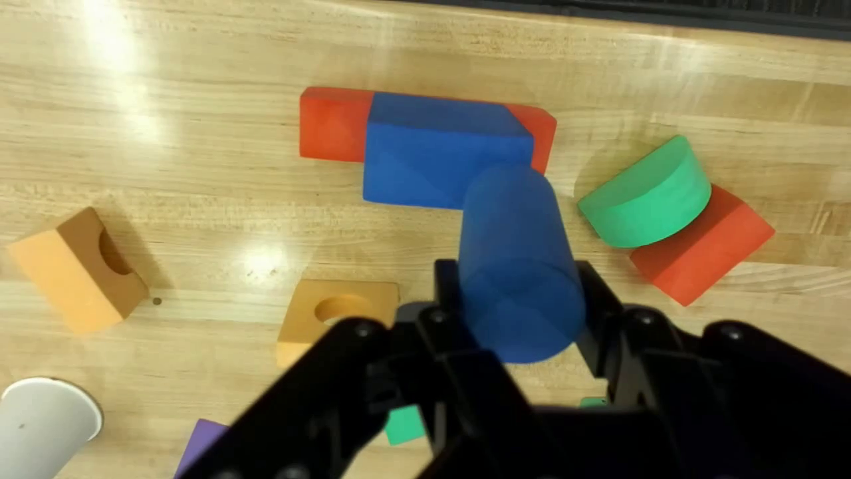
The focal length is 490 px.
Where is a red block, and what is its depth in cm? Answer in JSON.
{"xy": [683, 263], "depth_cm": 32.5}
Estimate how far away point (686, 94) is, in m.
0.315
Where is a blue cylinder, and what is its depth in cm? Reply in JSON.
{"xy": [521, 287], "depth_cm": 14.2}
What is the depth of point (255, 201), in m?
0.340
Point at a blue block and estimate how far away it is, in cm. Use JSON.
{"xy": [439, 138], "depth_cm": 20.9}
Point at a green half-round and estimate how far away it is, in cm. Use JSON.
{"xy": [648, 201], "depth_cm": 30.4}
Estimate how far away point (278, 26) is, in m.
0.292
